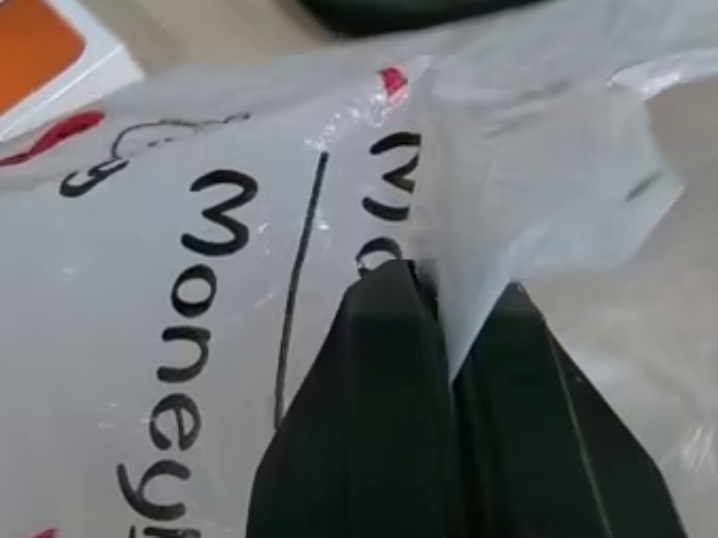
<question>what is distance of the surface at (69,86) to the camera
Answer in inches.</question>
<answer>13.2</answer>
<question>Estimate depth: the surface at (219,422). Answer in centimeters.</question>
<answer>11.1</answer>
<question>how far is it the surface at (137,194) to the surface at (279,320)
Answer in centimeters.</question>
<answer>3.5</answer>
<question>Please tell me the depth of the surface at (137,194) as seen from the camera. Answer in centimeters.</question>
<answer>13.2</answer>
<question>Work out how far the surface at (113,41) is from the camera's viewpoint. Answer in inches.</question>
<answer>13.6</answer>
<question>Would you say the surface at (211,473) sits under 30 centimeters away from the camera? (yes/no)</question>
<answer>yes</answer>
